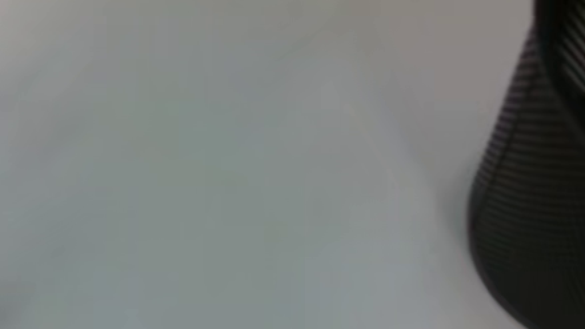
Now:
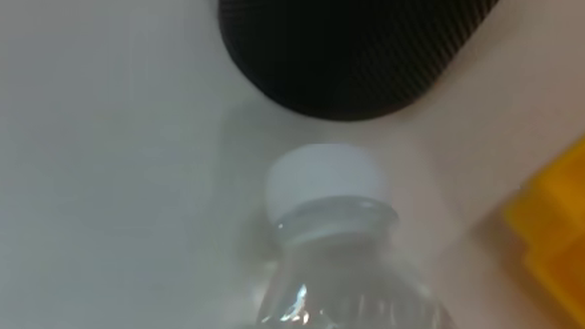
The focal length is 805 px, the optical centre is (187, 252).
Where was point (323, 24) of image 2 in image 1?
out of view
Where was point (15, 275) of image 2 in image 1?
out of view
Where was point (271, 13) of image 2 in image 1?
[558, 277]
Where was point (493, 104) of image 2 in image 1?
out of view
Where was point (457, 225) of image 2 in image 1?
out of view
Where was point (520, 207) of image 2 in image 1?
out of view
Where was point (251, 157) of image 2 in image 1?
out of view
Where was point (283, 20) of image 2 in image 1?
[576, 286]
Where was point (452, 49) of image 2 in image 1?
out of view
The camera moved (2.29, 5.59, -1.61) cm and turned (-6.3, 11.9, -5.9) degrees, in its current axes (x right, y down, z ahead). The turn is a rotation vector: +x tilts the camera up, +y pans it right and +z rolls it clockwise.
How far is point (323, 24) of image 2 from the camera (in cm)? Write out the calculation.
Same point in image 1: out of view, so can't triangulate
Depth: about 20.9 cm
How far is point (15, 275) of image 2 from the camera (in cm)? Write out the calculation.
Same point in image 1: out of view, so can't triangulate
Depth: about 24.1 cm
